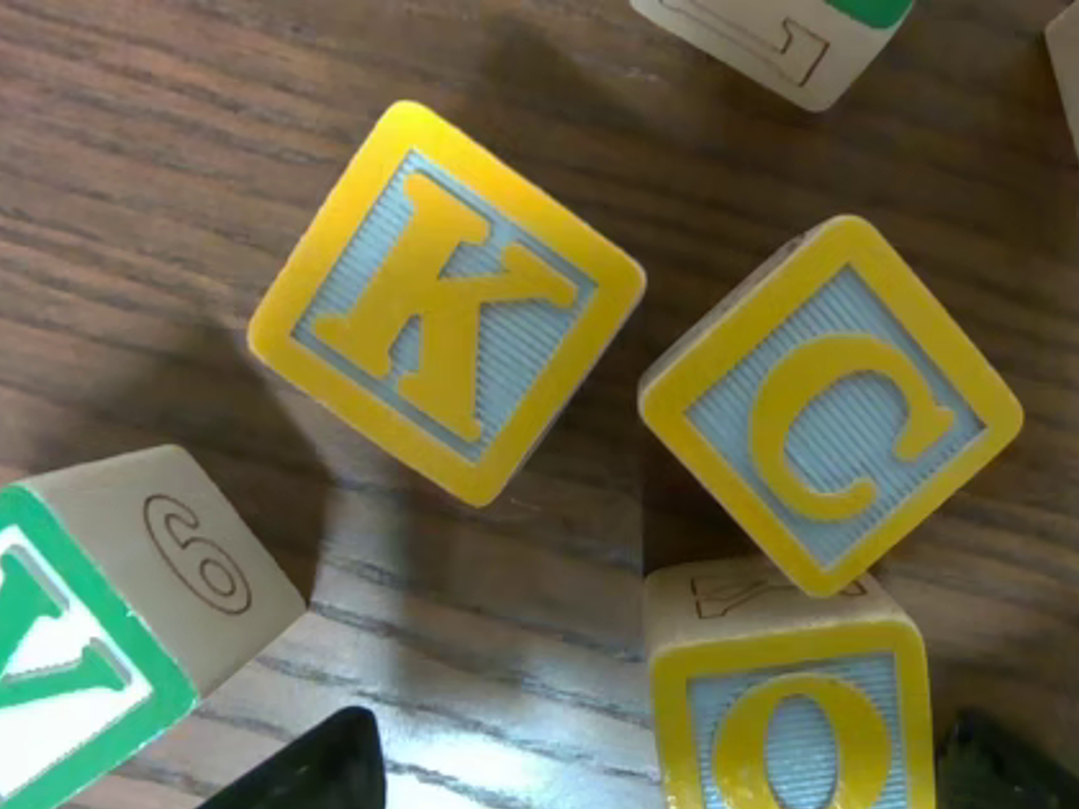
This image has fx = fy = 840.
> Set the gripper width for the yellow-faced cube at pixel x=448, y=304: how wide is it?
about 30 mm
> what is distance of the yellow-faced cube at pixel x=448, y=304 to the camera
about 82 mm
